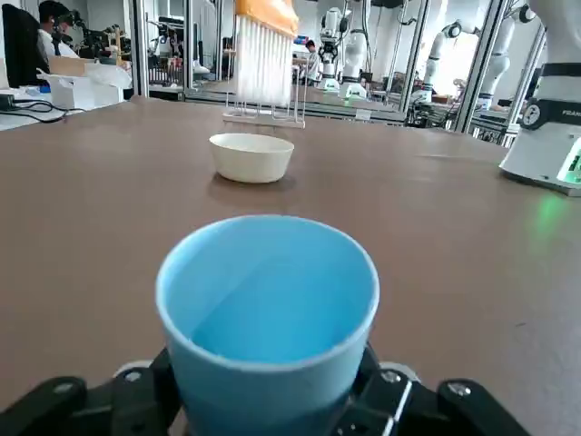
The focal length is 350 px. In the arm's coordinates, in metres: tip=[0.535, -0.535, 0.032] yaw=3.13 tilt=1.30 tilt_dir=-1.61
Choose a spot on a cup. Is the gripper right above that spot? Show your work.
Cup: pixel (269, 308)
Where the gripper would land: (273, 337)
Error right in the picture: about -0.003 m
Error up in the picture: about 0.004 m
Picture right, in the arm's axes = (cos(yaw), sin(yaw)) = (cos(3.13), sin(3.13)) = (-1.000, 0.012)
Picture up, in the arm's axes = (-sin(yaw), cos(yaw)) = (-0.012, -1.000)
Move = error right * picture right + error up * picture up = -0.003 * (-1.000, 0.012) + 0.004 * (-0.012, -1.000) = (0.003, -0.004) m
New position = tip + move = (0.535, -0.535) + (0.003, -0.004) = (0.538, -0.539) m
Length of the move = sqrt(0.003^2 + (-0.004)^2) = 0.005 m
Lined up (within 0.02 m)? 0.005 < 0.02, so yes
